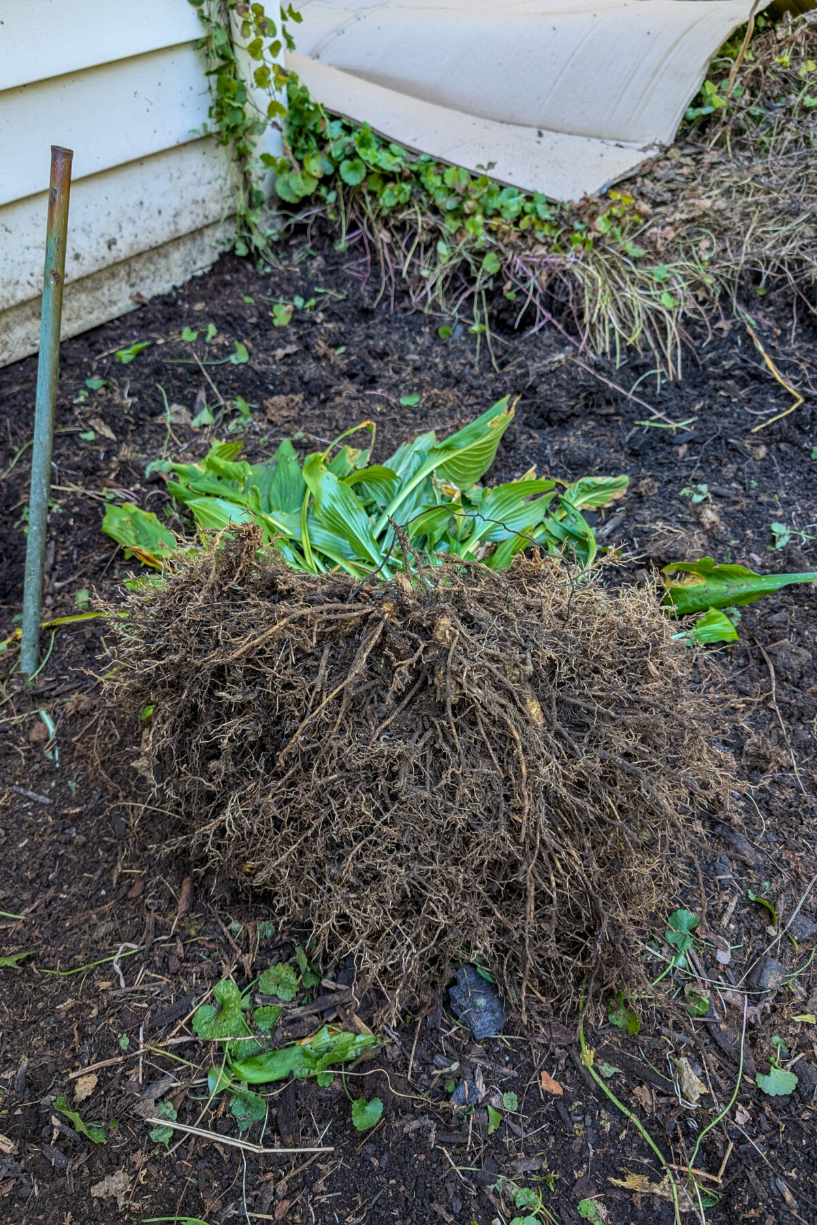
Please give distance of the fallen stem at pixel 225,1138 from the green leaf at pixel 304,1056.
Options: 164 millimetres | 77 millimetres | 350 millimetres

77 millimetres

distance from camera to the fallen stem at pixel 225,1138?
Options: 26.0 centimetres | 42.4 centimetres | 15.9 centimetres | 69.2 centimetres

69.2 centimetres

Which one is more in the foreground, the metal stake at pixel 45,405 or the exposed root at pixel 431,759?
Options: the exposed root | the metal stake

the exposed root

